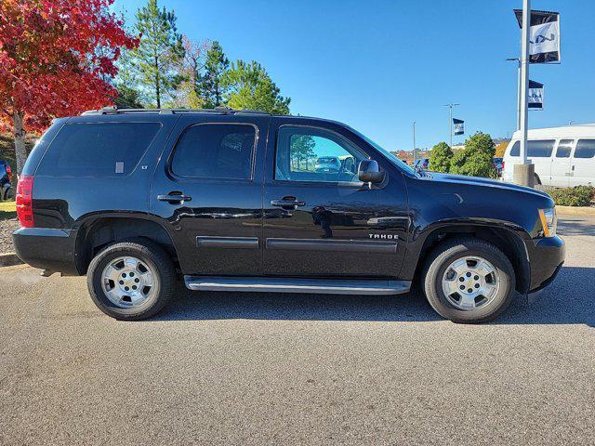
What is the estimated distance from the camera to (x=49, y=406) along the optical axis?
2.56 meters

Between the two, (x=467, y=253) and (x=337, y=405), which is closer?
(x=337, y=405)

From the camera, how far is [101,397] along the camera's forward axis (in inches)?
105

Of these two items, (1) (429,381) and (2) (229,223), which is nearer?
(1) (429,381)

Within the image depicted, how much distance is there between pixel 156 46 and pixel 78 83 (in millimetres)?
19268

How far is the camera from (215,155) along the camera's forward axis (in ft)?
12.8

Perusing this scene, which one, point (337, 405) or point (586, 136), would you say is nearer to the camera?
point (337, 405)

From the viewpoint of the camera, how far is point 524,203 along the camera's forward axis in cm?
367

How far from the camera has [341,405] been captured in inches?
101

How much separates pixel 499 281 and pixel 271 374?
2240 mm

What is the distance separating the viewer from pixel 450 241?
12.6ft

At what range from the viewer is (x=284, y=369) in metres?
2.99

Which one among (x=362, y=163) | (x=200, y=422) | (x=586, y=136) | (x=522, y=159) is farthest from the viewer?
(x=586, y=136)

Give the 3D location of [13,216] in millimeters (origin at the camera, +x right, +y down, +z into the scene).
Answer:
(-6288, -154, 9023)

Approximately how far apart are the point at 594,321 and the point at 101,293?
15.3 ft

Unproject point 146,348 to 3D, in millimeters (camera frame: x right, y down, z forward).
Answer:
(-1236, 1030, 3334)

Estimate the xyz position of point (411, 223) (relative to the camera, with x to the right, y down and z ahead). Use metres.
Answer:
(1.03, 0.00, 3.67)

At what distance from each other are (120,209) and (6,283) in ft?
7.74

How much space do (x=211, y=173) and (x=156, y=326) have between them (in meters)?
1.52

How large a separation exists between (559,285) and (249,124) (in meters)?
4.05

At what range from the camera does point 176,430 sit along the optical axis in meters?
2.33

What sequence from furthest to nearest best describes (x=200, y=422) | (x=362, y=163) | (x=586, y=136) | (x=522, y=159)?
(x=586, y=136), (x=522, y=159), (x=362, y=163), (x=200, y=422)

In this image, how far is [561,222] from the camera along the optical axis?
9.36m
